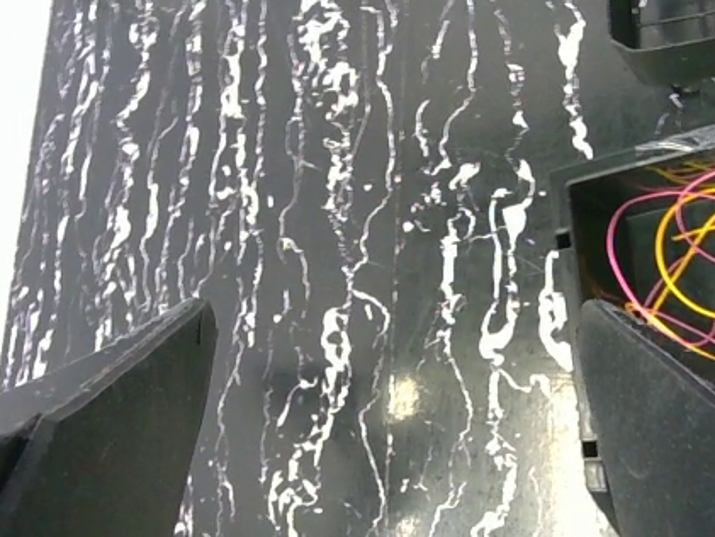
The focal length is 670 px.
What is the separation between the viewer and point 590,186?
0.29m

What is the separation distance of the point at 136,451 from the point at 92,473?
1.5 centimetres

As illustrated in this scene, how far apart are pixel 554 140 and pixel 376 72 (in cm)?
16.0

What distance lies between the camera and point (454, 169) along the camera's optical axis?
0.43 m

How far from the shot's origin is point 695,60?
29.0cm

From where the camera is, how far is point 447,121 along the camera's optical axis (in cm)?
43.8

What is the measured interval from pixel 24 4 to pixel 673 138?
0.93m

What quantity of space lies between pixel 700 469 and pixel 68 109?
33.16 inches

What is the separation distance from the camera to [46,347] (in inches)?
29.59

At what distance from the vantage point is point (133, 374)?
0.348ft

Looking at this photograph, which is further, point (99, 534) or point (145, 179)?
point (145, 179)

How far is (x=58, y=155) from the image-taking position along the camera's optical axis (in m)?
0.80

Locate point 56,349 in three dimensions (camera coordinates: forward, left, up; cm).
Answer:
(73.8, 32.0, -8.5)

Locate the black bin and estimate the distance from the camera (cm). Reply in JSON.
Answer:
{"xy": [586, 254], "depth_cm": 29.3}

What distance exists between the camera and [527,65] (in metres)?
0.40

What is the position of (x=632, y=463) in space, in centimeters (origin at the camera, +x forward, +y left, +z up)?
(11.3, -4.7, -3.3)

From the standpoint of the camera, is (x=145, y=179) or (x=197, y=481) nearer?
(x=197, y=481)

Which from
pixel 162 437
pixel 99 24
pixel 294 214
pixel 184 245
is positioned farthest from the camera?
pixel 99 24
